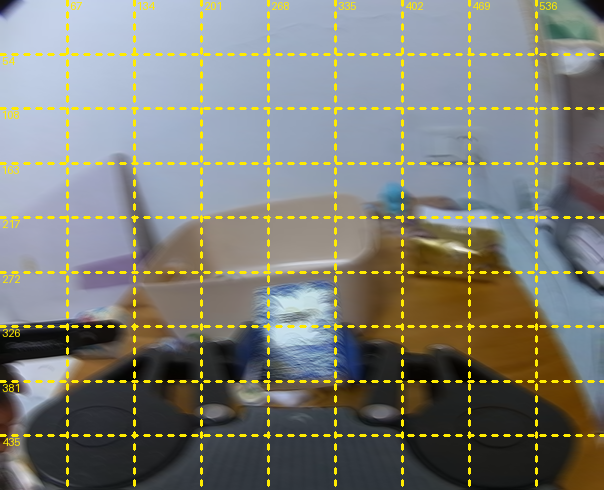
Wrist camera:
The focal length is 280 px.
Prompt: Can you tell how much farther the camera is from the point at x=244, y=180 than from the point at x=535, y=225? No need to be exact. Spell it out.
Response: Twenty-seven centimetres.

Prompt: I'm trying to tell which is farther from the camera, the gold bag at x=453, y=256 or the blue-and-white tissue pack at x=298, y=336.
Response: The gold bag.

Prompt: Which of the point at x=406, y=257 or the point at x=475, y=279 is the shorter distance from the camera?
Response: The point at x=475, y=279.

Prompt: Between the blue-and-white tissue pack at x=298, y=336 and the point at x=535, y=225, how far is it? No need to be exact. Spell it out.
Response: Fifty-five centimetres.

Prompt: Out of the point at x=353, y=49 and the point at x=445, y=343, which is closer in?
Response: The point at x=445, y=343.

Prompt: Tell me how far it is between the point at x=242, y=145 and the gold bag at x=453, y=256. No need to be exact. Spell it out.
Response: Fifty-three centimetres.

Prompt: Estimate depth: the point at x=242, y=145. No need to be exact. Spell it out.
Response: Sixty-three centimetres.

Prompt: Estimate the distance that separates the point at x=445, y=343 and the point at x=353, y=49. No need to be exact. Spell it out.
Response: Sixty centimetres.

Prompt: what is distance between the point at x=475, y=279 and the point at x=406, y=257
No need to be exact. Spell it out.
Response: Thirteen centimetres.

